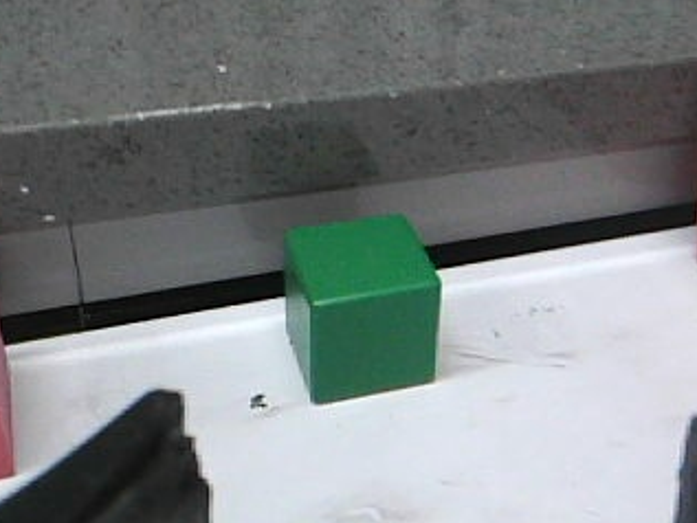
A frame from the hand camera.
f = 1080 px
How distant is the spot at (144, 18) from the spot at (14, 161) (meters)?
about 0.099 m
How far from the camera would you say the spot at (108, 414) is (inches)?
about 15.9 in
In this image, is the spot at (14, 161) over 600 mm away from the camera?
no
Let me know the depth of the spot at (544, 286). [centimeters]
about 46.3 cm
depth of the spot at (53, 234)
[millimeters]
about 411 mm
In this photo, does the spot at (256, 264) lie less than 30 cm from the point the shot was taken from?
no
